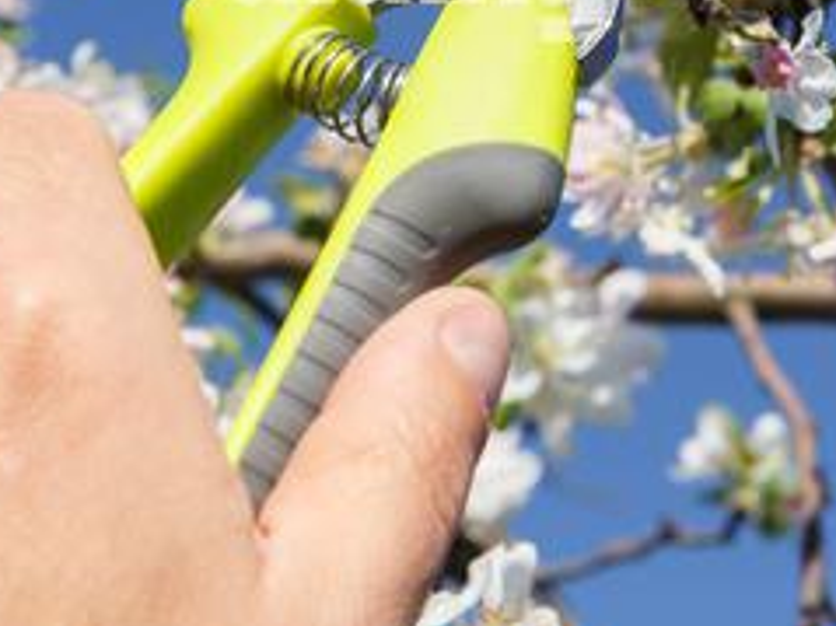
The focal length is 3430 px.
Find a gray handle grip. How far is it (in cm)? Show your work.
Position in the image: (404, 271)
Opposite edges: (243, 473), (522, 145)
Span in the image = sqrt((522 - 243)**2 + (473 - 145)**2) = 431 px
Real span ~ 7.2 cm
Distance = focal length * real span / span in the image = 3430 * 7.2 / 431 = 57.3 cm
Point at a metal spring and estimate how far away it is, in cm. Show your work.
Position in the image: (348, 85)
Opposite edges: (299, 57), (390, 113)
Span in the image = sqrt((390 - 299)**2 + (113 - 57)**2) = 107 px
Real span ~ 1.9 cm
Distance = focal length * real span / span in the image = 3430 * 1.9 / 107 = 60.9 cm
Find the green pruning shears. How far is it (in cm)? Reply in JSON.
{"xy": [463, 75], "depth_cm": 59.5}
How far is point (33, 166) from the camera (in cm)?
55.2
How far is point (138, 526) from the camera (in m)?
0.51
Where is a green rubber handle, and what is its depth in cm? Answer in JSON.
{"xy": [424, 201], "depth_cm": 57.6}
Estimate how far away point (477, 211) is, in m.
0.57
